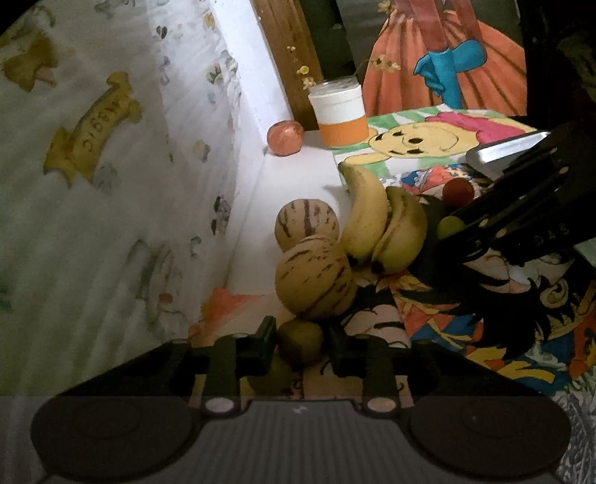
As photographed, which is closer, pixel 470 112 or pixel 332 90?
pixel 332 90

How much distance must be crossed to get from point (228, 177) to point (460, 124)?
1.326 feet

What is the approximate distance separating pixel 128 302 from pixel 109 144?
0.220ft

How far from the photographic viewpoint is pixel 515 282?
152mm

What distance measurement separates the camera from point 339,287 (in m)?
0.16

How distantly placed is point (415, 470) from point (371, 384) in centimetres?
3.4

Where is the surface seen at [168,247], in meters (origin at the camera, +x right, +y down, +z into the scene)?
(-0.067, -0.005, 0.129)

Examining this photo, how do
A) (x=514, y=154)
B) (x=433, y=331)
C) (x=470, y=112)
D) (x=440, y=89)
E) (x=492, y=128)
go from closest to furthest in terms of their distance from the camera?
(x=433, y=331), (x=514, y=154), (x=492, y=128), (x=470, y=112), (x=440, y=89)

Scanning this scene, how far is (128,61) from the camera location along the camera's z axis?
0.10 metres

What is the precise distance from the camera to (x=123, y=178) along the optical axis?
0.10 m

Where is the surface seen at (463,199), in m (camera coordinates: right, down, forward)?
(0.151, -0.054, 0.219)

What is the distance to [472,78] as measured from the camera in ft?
1.83

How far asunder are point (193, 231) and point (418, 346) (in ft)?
0.48

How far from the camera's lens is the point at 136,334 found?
0.305 feet

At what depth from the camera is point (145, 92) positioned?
0.372ft

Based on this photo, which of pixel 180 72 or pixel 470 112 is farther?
pixel 470 112

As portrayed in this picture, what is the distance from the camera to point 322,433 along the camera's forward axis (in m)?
0.05

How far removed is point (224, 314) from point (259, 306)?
27 millimetres

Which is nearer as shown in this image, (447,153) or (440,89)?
(447,153)

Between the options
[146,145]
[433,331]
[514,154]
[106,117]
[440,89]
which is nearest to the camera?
[106,117]

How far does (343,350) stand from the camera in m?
0.10

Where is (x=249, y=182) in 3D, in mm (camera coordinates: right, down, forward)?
(-70, -102, 360)

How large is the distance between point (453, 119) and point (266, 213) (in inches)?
15.03
